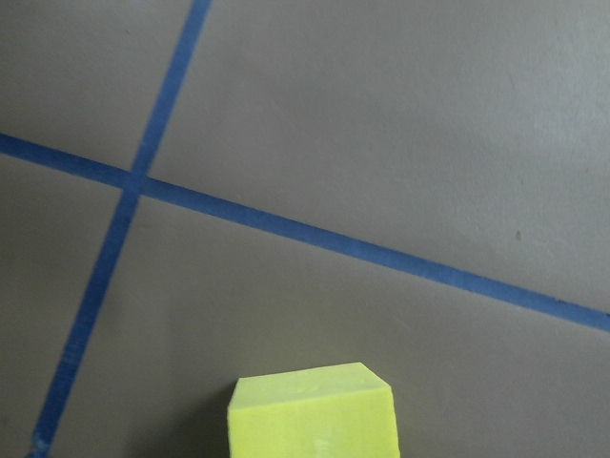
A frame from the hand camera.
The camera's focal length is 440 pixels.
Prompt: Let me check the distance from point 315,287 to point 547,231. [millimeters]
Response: 133 mm

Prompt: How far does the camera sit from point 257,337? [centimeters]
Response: 22.4 cm

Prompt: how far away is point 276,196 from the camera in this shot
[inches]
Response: 9.2 in

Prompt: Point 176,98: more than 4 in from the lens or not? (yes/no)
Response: Yes

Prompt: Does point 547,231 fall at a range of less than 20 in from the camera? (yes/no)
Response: Yes

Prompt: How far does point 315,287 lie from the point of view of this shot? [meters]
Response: 0.230 m

